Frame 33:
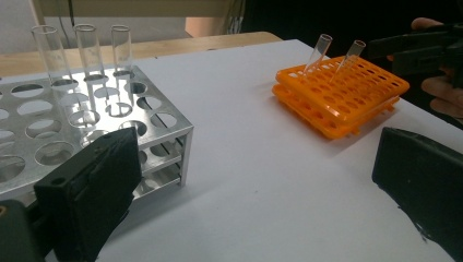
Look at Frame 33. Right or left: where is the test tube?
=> Left.
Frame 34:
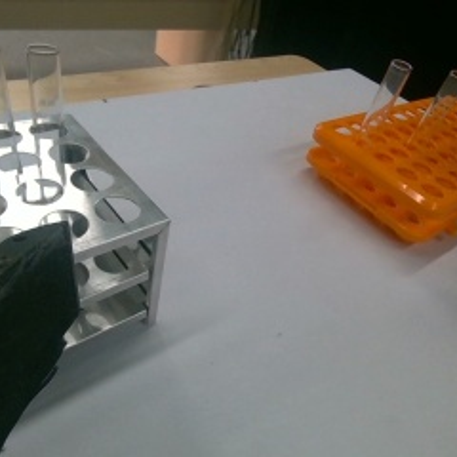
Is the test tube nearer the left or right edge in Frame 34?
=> Left.
